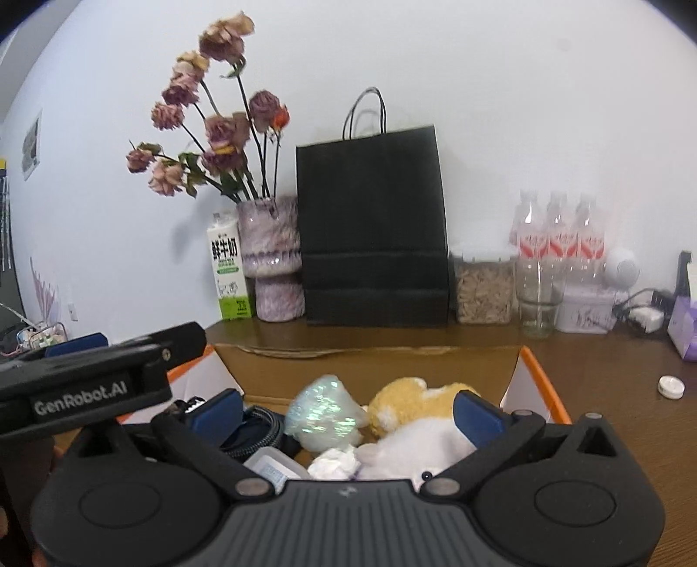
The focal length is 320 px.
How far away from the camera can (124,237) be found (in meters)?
0.887

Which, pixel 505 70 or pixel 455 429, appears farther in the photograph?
pixel 505 70

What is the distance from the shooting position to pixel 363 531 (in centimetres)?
4.5

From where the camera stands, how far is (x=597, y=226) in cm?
45.7

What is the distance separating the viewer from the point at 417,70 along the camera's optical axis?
1.633 feet

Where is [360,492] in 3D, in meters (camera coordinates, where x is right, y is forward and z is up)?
(0.002, 0.055, -0.034)

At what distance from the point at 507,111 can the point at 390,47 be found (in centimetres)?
26.8

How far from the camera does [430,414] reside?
0.219m

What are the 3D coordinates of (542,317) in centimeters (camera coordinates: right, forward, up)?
(30.6, 45.1, -0.5)

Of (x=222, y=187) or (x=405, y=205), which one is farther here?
(x=222, y=187)

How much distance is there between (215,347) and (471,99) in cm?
61.2

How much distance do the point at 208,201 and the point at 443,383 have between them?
2.372 ft

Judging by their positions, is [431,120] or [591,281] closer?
[591,281]

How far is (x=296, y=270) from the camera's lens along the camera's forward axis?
2.021 feet

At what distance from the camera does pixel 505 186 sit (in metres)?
0.529

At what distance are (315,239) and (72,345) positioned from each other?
45.2 centimetres

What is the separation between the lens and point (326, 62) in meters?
0.539

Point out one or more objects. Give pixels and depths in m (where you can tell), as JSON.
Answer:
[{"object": "clear plastic case", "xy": [275, 467]}, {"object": "yellow-and-white plush toy", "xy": [414, 406], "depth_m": 0.238}, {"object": "open cardboard box", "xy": [370, 371], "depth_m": 0.317}, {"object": "dark braided cable", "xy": [262, 425]}, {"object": "crumpled tissue", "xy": [336, 465], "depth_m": 0.209}, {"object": "white cap", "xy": [671, 386]}]
